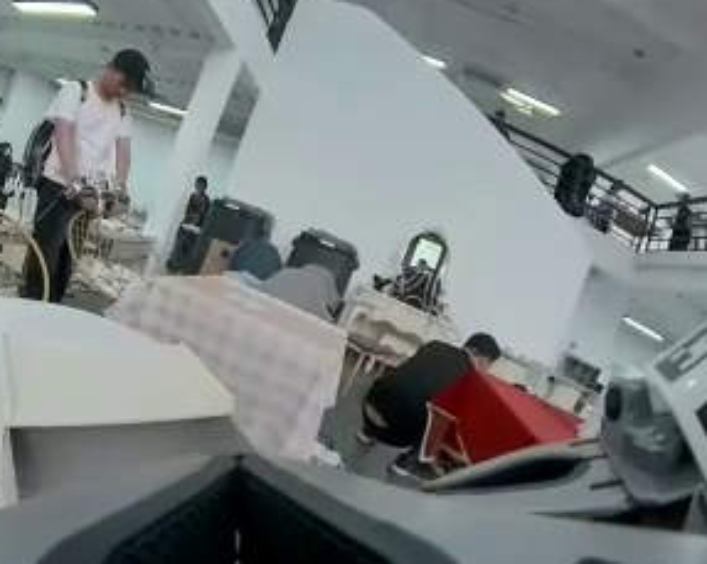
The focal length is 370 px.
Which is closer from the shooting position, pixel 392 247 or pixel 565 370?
pixel 392 247

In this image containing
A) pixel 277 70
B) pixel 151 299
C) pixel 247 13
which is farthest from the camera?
pixel 277 70

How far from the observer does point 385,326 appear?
3.457 m

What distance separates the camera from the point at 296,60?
3721 mm

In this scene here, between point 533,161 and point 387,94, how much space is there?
10.933 feet

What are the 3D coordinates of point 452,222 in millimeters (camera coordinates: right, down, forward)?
(1011, -593, 3901)

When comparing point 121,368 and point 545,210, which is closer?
point 121,368

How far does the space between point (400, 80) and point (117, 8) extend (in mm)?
3084

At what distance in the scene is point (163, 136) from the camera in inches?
227.85

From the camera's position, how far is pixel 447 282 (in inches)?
154.17

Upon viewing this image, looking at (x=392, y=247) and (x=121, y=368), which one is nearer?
(x=121, y=368)

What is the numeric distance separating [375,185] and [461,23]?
4756mm

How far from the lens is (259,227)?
321.0cm

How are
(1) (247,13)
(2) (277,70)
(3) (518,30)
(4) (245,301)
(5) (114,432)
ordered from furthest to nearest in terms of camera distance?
(3) (518,30), (2) (277,70), (1) (247,13), (4) (245,301), (5) (114,432)

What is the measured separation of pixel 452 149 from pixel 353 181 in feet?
3.557

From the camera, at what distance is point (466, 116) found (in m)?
3.868

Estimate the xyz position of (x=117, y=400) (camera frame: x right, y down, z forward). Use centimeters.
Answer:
(-21.6, 11.6, 29.3)

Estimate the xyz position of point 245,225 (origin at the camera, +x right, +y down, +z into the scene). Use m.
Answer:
(-0.892, -0.483, 3.017)

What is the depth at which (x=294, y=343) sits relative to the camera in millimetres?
1027

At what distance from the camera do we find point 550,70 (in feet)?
21.733

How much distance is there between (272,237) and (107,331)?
10.761ft

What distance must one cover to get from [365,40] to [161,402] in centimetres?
440.4

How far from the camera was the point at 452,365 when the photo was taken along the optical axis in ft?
6.327
